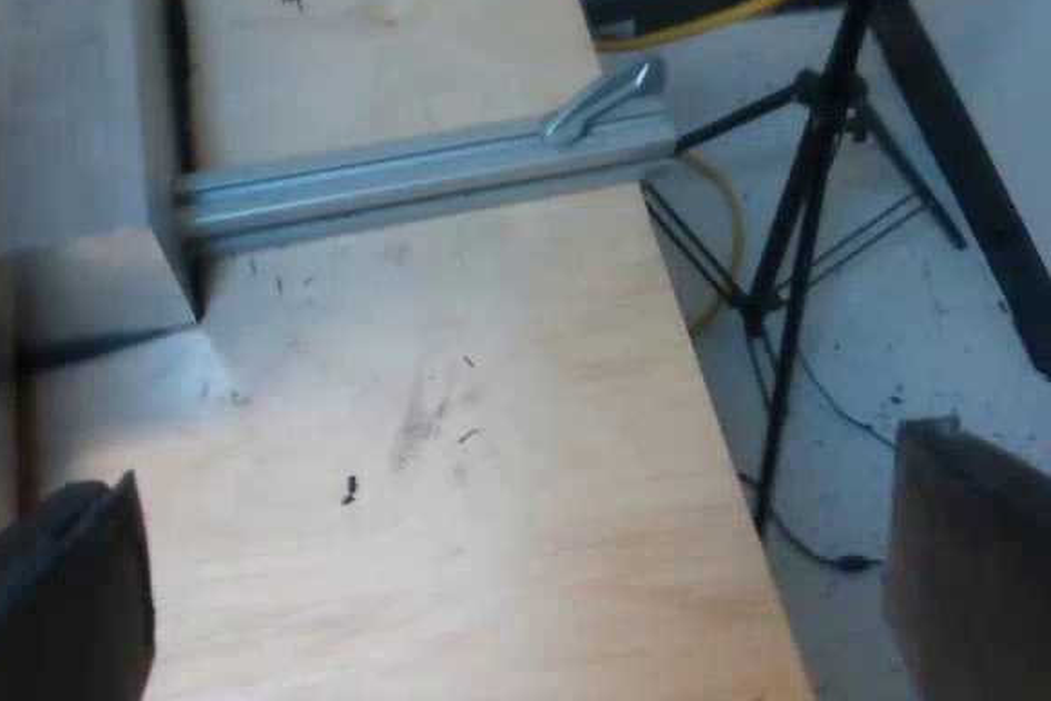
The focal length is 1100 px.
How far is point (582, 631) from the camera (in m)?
0.437
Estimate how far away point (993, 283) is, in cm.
143.7
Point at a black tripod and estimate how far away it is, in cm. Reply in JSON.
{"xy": [816, 176], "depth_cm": 103.4}
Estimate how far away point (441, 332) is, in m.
0.508
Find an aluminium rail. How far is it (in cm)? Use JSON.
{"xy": [415, 176], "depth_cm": 52.8}
